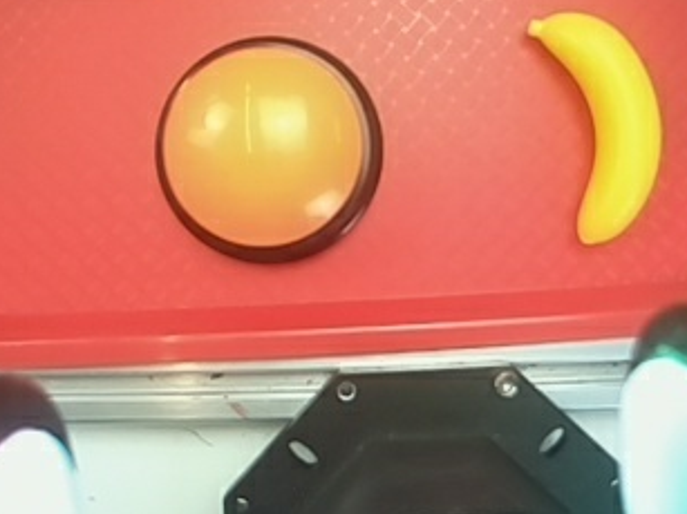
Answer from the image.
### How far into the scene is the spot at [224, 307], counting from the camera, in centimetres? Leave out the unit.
31.8

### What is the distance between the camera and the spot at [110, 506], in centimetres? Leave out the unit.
33.5

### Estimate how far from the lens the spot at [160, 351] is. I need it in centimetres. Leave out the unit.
30.9

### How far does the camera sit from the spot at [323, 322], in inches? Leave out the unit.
12.2

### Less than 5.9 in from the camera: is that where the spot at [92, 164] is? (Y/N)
N

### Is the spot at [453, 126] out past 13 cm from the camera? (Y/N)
Y

